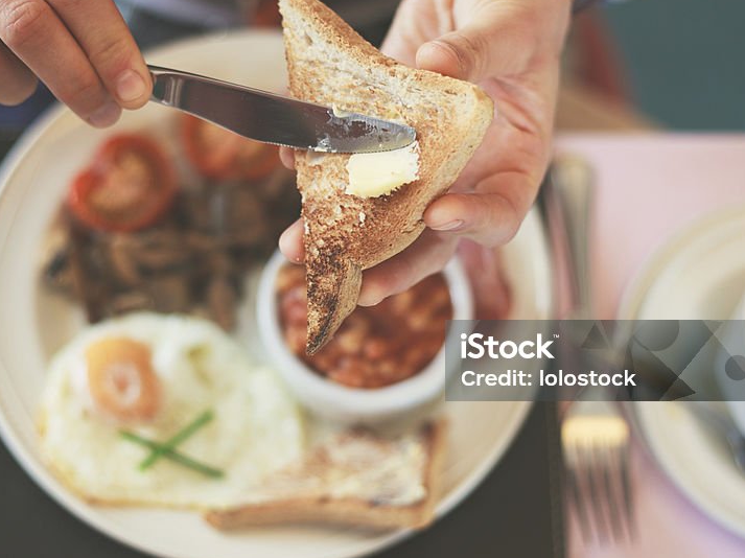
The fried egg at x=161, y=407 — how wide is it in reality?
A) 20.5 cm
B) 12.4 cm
B
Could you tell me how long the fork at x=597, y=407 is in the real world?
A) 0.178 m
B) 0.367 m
A
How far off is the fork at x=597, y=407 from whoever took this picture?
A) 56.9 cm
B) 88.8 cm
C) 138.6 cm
A
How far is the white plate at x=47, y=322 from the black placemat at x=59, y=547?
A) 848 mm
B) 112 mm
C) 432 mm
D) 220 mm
B
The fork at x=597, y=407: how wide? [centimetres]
2.3 cm
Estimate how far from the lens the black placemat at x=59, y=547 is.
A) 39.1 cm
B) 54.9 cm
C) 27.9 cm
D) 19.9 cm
B
